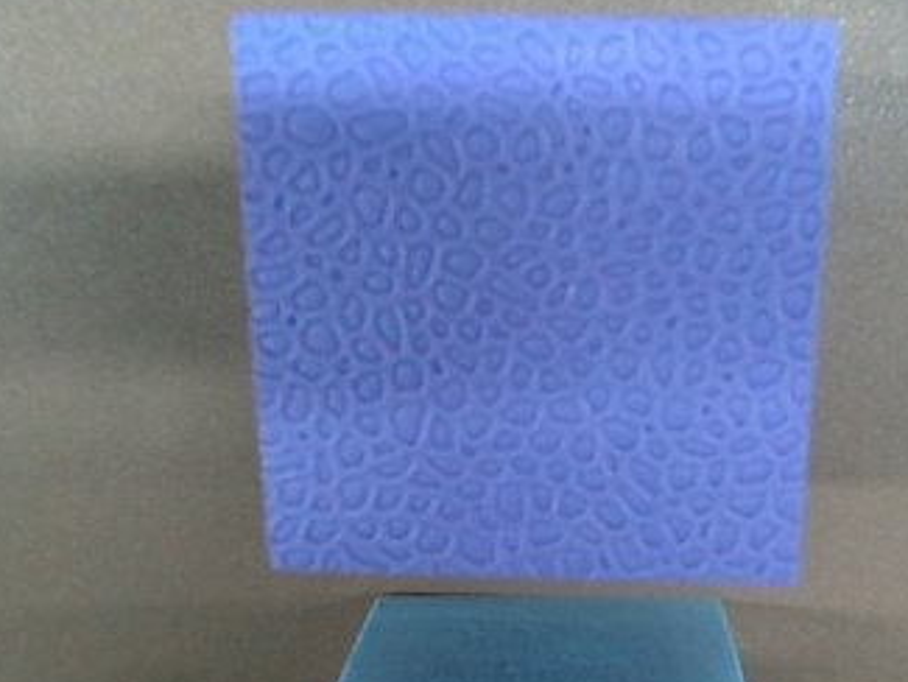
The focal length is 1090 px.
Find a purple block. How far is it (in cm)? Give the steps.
Position in the image: (532, 230)
Edge pixels: (251, 293), (818, 303)
Apparent size = √((818 − 251)² + (303 − 293)²) = 567 px
True size ≈ 5.7 cm
Distance from the camera = focal length × true size ÷ apparent size = 1090 × 5.7 ÷ 567 = 11.0 cm
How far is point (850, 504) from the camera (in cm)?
17.5
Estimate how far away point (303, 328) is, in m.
0.111
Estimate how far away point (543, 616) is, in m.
0.168
